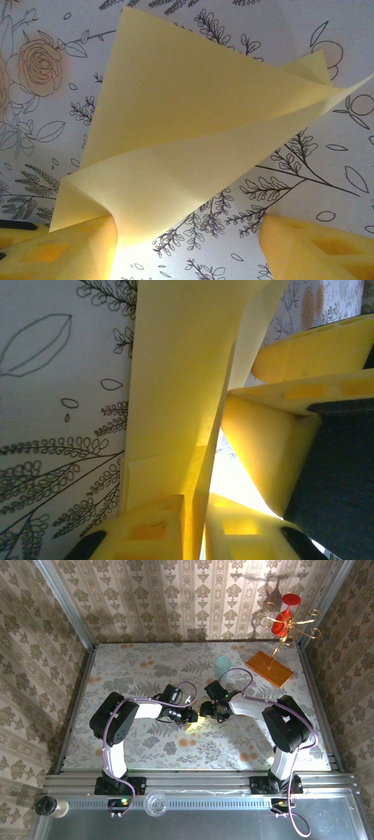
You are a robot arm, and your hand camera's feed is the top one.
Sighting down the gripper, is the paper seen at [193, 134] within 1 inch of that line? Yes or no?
No
